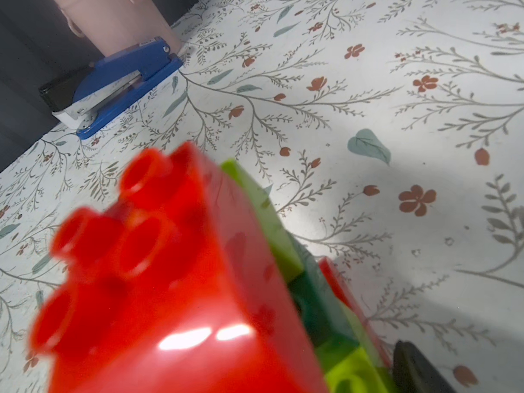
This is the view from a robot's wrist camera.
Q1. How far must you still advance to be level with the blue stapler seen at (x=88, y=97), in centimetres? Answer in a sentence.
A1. In the gripper's forward direction, the gap from the tips to the blue stapler seen at (x=88, y=97) measures 28.9 cm.

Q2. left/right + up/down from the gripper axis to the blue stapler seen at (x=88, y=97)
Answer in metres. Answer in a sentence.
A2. The gripper should go 0.257 m to the left and 0.029 m up.

